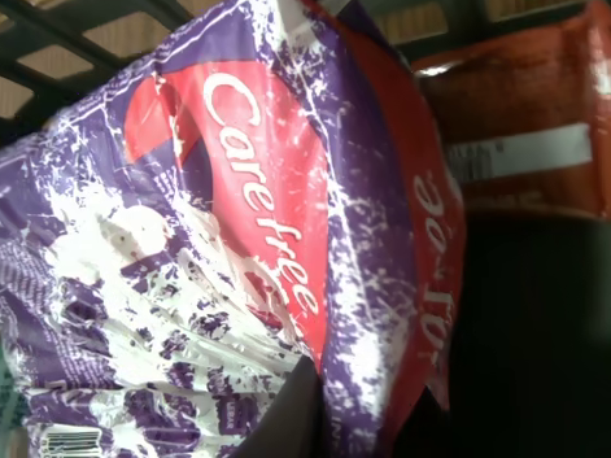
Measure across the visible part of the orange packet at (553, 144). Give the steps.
True span ≈ 4.6 cm
Endpoints: (515, 34), (578, 216)
Span in pixels = √((578 - 515)² + (216 - 34)²) = 193 px
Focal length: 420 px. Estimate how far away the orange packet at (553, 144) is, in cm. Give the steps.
Distance = focal length · true span / span in pixels = 420 · 4.6 / 193 = 10.0 cm
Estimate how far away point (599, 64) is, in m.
0.092
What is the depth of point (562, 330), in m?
0.106
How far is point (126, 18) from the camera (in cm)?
11.4
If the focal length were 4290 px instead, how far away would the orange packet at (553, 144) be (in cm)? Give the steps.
Distance = focal length · true span / span in pixels = 4290 · 4.6 / 193 = 102.2 cm
